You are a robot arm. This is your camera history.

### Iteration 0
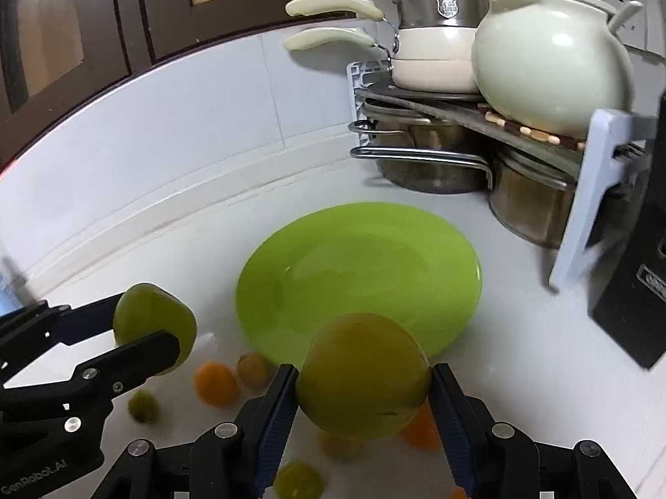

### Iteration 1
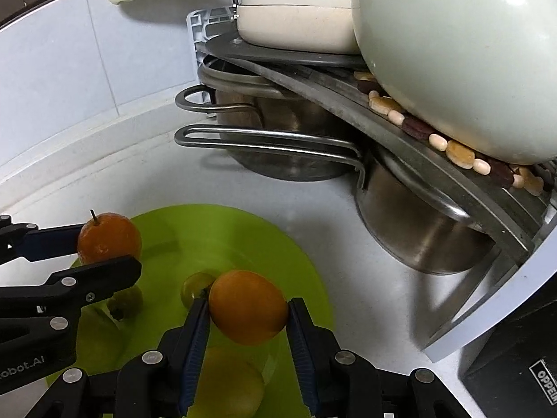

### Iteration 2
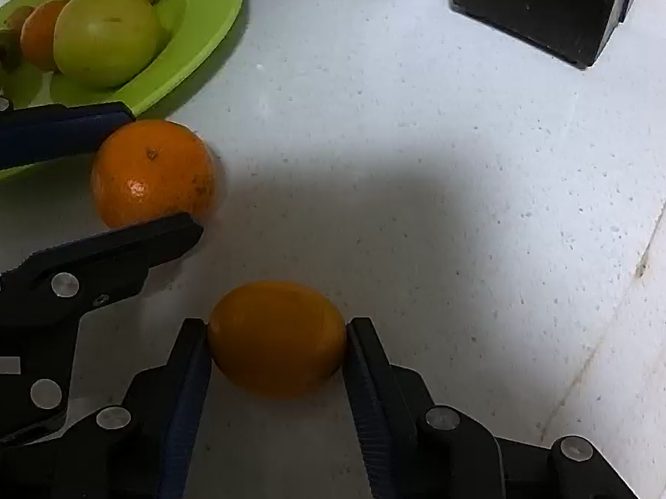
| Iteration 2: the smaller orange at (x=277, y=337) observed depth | 10 cm |
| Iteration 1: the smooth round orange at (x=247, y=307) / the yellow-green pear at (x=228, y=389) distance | 5 cm |
